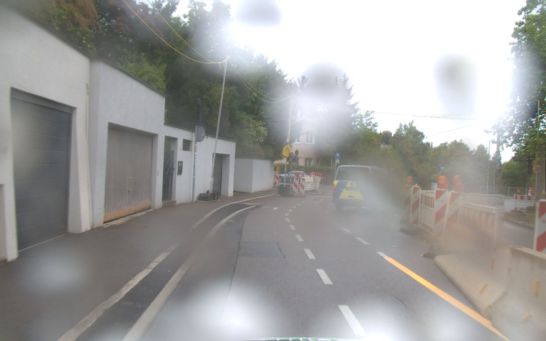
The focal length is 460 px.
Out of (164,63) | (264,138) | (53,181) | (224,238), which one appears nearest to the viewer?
(53,181)

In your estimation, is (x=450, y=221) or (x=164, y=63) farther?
(x=164, y=63)

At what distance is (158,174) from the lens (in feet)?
48.1

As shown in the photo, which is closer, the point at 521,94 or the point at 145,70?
the point at 145,70

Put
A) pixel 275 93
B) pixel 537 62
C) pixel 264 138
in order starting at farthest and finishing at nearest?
pixel 275 93, pixel 264 138, pixel 537 62

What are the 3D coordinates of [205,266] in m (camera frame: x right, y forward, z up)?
(-1.14, 7.24, -1.48)

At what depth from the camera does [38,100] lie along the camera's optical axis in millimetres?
7680

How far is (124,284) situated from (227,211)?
34.0 ft

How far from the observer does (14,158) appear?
711 cm

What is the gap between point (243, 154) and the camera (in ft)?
93.6

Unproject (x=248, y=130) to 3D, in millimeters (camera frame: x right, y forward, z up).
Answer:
(-1771, 28645, 2232)

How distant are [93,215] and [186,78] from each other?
1261 centimetres

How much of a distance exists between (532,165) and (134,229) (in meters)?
24.6

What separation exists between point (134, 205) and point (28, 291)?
777cm

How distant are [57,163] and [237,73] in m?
20.0

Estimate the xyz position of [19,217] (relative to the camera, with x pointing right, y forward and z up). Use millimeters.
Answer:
(-4146, 7370, -765)

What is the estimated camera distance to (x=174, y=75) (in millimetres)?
19771

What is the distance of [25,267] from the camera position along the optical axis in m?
6.36

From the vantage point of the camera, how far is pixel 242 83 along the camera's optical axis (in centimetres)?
2878

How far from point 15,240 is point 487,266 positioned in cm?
651

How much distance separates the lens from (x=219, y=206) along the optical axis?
17.8 meters

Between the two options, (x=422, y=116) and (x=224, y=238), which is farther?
(x=422, y=116)

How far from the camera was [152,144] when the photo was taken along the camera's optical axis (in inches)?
570
